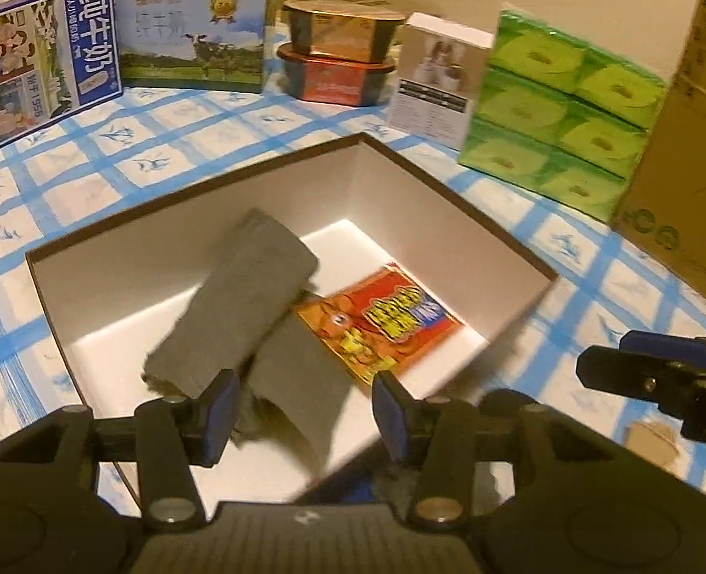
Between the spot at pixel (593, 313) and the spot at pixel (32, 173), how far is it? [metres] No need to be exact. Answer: 0.76 meters
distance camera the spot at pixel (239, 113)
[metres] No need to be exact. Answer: 0.68 meters
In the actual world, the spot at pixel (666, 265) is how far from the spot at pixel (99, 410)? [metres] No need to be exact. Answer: 0.75 meters
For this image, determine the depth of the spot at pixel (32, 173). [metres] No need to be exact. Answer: 0.50 meters
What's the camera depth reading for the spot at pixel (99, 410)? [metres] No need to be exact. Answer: 0.31 meters
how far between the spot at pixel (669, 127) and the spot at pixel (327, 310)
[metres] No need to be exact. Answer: 0.53 meters
